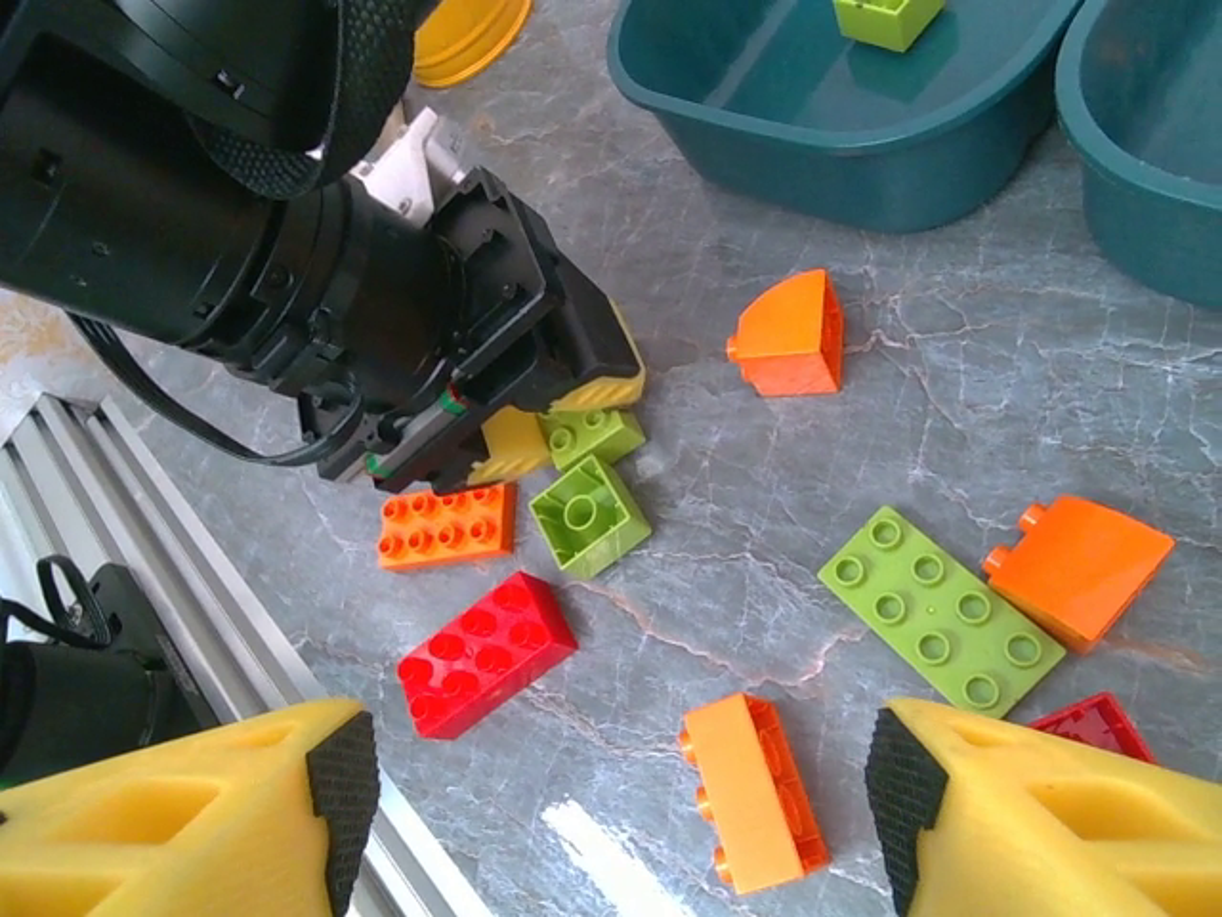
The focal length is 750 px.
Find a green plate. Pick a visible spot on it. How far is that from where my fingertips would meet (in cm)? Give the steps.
Where the fingertips would meet: at (621, 733), depth: about 9.3 cm
Green plate: at (930, 610), depth: about 21.5 cm
Forward = object depth - fingertip depth = 21.5 - 9.3 = 12.2 cm
Right of the fingertips: about 9.0 cm
Down from the fingertips: about 1.1 cm
Straight-line distance = sqrt(forward^2 + right^2 + down^2) = sqrt(12.2^2 + 9.0^2 + 1.1^2) = 15.2 cm
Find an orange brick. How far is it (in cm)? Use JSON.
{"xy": [755, 791], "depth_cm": 19.9}
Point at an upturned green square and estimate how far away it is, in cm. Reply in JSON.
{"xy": [590, 514], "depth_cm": 27.7}
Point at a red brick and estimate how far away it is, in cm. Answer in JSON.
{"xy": [487, 650], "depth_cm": 26.7}
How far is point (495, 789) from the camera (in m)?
0.27
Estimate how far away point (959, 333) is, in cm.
25.2
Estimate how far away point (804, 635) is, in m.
0.24
